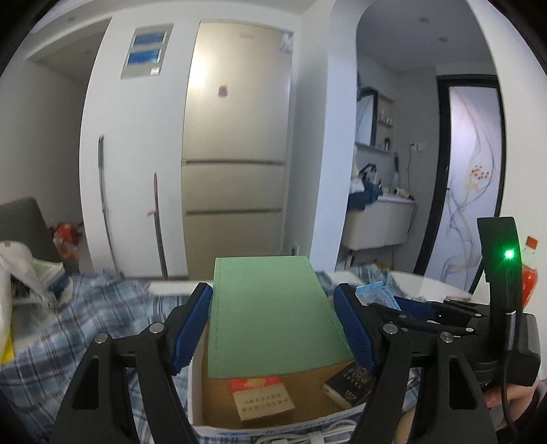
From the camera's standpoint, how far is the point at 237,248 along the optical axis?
3.634ft

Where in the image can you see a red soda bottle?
(530, 269)

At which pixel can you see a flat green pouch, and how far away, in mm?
(274, 314), 107 mm

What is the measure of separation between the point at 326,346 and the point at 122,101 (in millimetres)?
1755

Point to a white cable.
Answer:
(308,437)

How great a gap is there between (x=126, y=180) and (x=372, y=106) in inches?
88.86

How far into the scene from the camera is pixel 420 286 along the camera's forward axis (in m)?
0.427

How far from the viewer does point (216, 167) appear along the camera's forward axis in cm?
95.1

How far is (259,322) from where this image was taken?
10.2cm

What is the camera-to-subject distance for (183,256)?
153.6 cm

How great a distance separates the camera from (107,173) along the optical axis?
114.2 centimetres

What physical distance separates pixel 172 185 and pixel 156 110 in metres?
0.579

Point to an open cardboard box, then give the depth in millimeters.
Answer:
(219,393), 180 millimeters

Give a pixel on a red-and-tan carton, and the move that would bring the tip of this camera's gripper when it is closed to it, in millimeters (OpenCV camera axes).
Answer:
(262,398), offset (-11, 136, 32)

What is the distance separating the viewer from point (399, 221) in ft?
5.160

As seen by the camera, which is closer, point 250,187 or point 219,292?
point 219,292

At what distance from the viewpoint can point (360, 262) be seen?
6.997 ft

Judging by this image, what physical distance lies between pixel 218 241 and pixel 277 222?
1.076 feet

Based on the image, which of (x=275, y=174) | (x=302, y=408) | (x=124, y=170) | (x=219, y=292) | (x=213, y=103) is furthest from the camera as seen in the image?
(x=124, y=170)

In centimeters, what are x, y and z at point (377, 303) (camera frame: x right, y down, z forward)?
(10.6, 7.4, 18.6)

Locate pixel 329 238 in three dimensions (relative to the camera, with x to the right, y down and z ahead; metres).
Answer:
(0.378, 0.057, 1.399)

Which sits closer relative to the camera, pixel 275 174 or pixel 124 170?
pixel 275 174
